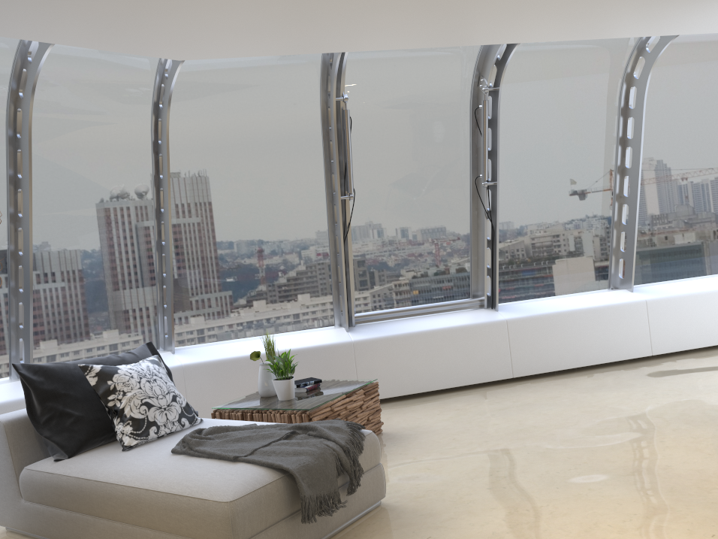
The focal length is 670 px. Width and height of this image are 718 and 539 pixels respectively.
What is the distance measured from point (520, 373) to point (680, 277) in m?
2.43

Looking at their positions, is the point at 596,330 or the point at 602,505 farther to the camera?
the point at 596,330

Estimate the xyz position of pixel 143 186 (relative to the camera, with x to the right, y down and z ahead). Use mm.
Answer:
(-1893, -731, 5821)

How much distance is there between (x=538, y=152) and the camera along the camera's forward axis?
21.9 feet

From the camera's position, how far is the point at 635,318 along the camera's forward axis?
680 cm

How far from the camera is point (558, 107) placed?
6607 millimetres

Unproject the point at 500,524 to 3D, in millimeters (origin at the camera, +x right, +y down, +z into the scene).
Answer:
(694, 1249, 3282)

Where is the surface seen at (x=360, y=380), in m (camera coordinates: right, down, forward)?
(0.01, 0.88, 5.26)

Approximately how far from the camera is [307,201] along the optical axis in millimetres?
6276

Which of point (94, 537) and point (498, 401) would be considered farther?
point (498, 401)

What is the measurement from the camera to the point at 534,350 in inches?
259

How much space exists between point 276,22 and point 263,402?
260 cm

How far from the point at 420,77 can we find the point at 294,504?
423 cm

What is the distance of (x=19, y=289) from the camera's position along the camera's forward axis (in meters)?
5.21

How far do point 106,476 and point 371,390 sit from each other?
223cm

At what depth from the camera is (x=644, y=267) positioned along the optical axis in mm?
7354

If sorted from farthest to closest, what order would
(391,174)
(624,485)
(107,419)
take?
(391,174) > (107,419) > (624,485)

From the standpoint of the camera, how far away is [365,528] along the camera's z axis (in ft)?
11.2

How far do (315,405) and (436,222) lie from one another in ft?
9.02

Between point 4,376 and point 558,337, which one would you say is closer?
point 4,376

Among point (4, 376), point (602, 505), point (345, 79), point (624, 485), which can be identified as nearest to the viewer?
point (602, 505)

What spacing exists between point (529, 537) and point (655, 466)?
1163 millimetres

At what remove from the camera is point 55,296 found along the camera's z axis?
5.50 m
